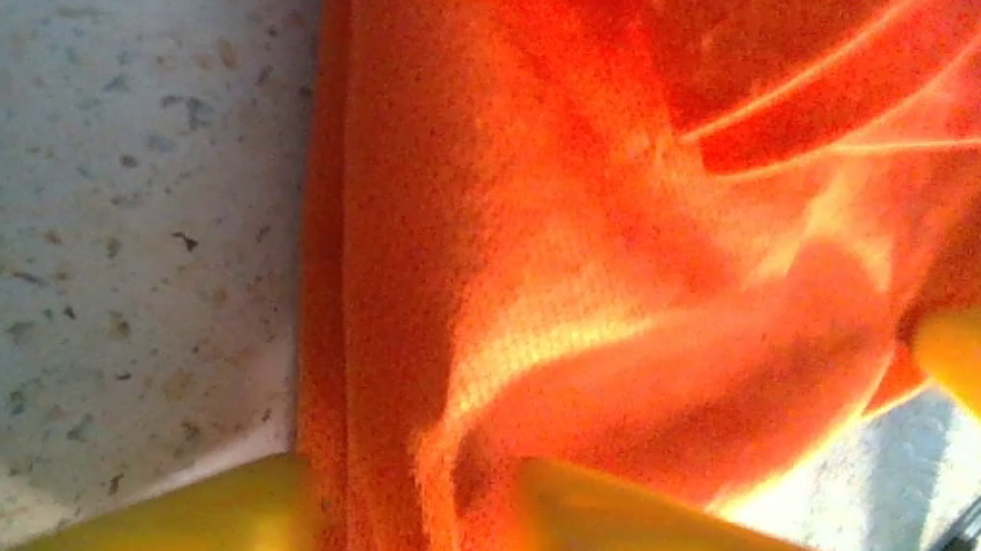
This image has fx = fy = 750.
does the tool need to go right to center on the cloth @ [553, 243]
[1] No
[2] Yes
2

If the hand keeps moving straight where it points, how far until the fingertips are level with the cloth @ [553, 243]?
1.8cm.

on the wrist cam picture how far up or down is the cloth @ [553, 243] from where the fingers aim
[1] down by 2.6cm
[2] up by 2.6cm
2

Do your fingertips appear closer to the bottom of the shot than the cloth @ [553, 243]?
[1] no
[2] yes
2

